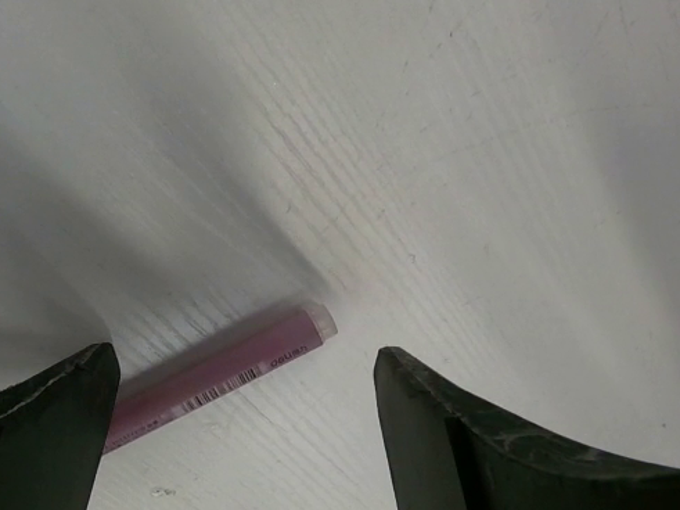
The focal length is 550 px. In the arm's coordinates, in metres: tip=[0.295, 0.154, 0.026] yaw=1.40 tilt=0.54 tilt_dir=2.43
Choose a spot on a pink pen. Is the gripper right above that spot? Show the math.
Pink pen: pixel (233, 376)
Going straight down, the gripper lands at: (239, 350)
Error right in the picture ~ -0.003 m
Error up in the picture ~ -0.007 m
Picture right, in the arm's axes = (cos(yaw), sin(yaw)) = (cos(1.40), sin(1.40)) = (0.170, 0.985)
Picture up, in the arm's axes = (-sin(yaw), cos(yaw)) = (-0.985, 0.170)
Move = error right * picture right + error up * picture up = -0.003 * (0.170, 0.985) + (-0.007) * (-0.985, 0.170) = (0.006, -0.004) m
Target = tip + move = (0.295, 0.154) + (0.006, -0.004) = (0.301, 0.150) m
Length of the move = sqrt(0.006**2 + (-0.004)**2) = 0.007 m
Lined up (within 0.02 m)? 0.007 < 0.02, so yes
